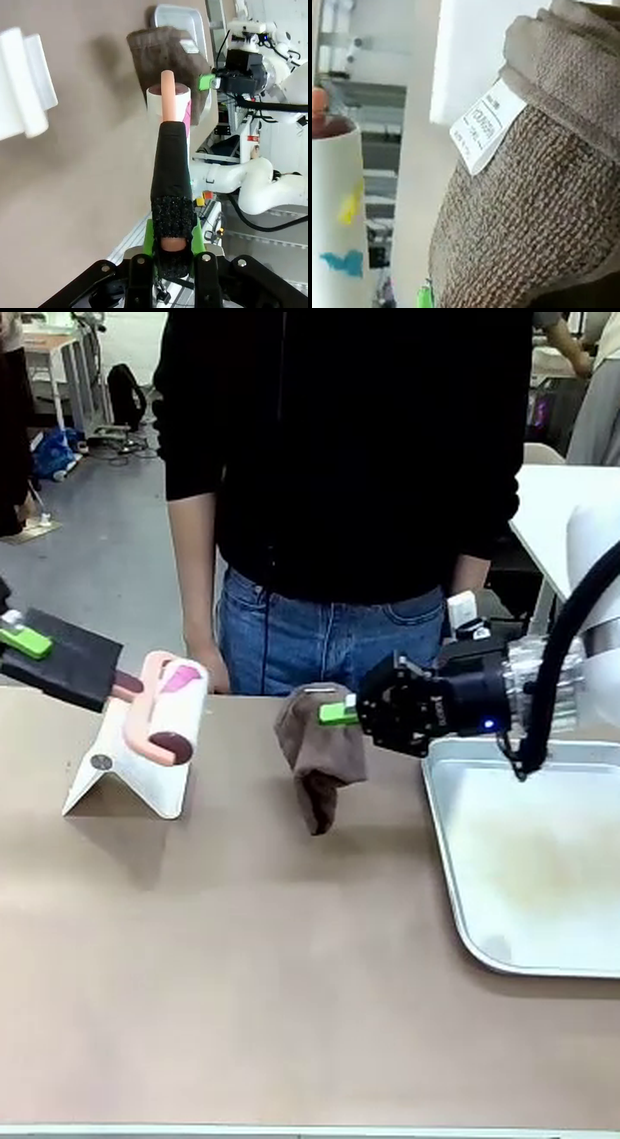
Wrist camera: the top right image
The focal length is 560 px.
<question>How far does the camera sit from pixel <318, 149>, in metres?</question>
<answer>About 0.245 m.</answer>
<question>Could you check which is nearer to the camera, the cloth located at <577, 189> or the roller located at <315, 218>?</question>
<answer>The cloth, it seems.</answer>
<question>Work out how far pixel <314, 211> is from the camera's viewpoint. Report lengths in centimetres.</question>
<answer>25.1 cm, roughly.</answer>
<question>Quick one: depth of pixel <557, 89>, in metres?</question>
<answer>Roughly 0.113 m from the viewpoint.</answer>
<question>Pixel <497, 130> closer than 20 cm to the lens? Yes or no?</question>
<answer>yes</answer>
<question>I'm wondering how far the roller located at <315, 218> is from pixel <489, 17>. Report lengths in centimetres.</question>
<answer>~18.9 cm</answer>
